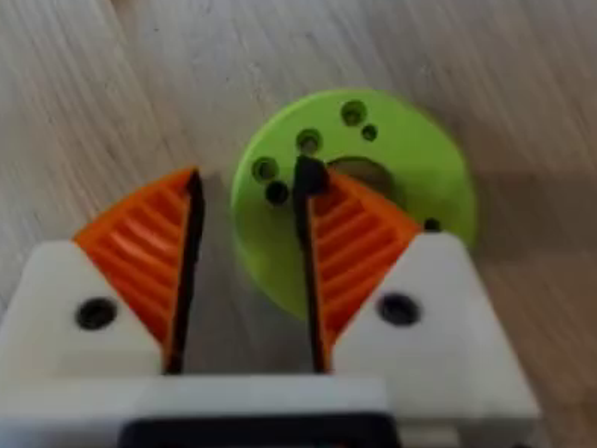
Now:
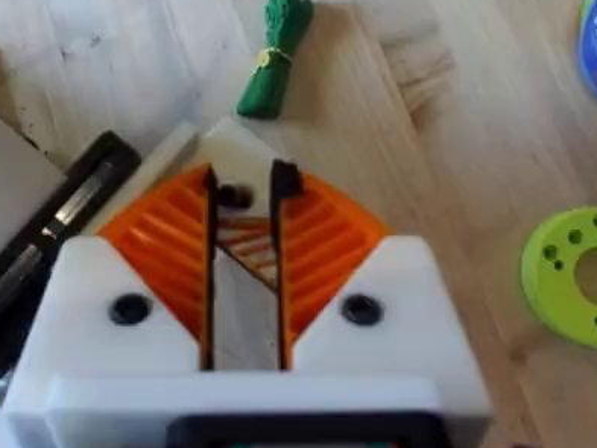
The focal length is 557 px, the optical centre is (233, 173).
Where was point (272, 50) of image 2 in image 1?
out of view
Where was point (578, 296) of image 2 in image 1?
hidden
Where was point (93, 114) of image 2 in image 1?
out of view
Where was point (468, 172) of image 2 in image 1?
[201, 73]
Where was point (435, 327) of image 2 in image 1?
on the gripper
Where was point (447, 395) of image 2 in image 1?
on the gripper
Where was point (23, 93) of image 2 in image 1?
out of view
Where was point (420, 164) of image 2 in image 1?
[122, 67]
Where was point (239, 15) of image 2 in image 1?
out of view
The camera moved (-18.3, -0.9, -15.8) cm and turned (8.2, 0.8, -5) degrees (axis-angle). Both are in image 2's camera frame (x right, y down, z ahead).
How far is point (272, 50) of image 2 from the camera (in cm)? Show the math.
Same point in image 1: out of view, so can't triangulate
Depth by eye: about 40.1 cm
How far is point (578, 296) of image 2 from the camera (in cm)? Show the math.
Same point in image 1: hidden, so can't triangulate
Depth by eye: about 35.5 cm
